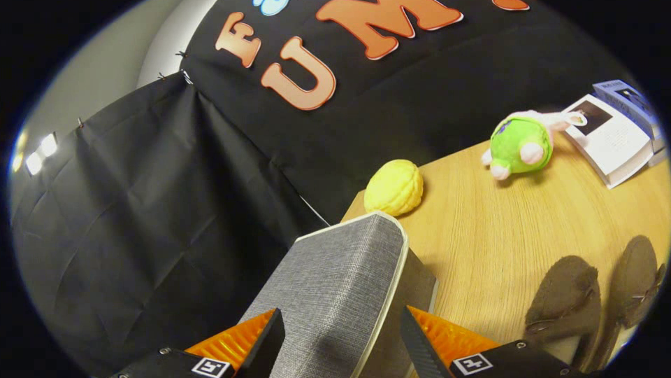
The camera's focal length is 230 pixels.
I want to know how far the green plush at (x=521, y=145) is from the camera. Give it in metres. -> Around 0.269 metres
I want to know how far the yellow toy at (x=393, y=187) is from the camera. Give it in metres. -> Around 0.501 metres
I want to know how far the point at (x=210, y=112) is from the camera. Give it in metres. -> Around 1.045 metres
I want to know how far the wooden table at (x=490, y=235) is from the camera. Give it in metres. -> Around 0.298 metres
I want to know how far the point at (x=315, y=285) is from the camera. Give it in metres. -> Around 0.210 metres
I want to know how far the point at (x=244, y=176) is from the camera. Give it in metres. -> Around 1.007 metres
